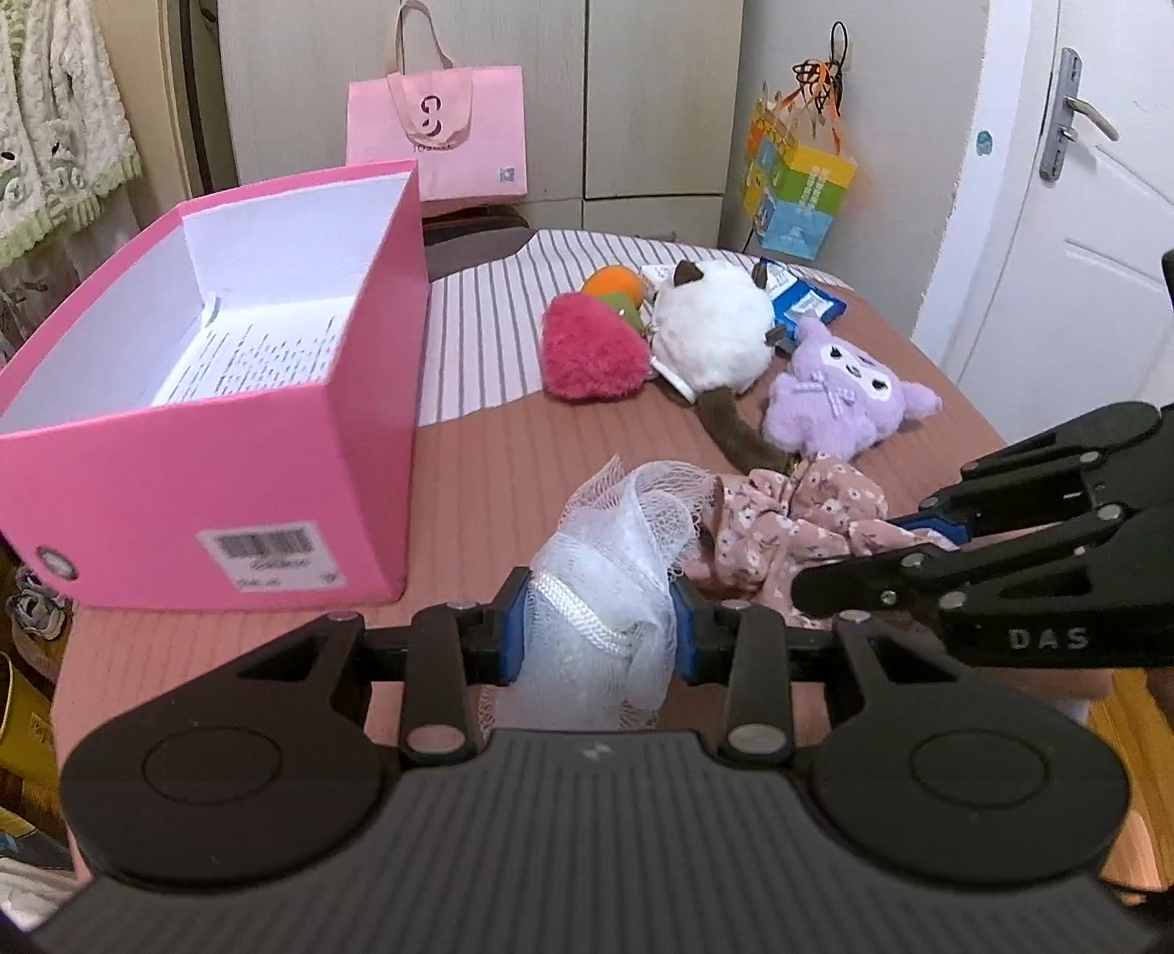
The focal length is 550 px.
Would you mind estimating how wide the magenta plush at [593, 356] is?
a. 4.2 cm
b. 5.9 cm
b

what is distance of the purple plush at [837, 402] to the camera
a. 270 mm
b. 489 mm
a

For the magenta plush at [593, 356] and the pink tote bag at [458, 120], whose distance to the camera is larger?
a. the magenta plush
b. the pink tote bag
b

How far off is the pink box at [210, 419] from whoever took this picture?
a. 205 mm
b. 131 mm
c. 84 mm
b

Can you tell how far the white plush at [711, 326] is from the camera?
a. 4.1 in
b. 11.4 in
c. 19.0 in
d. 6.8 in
b

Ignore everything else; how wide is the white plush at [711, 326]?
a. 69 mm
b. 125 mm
a

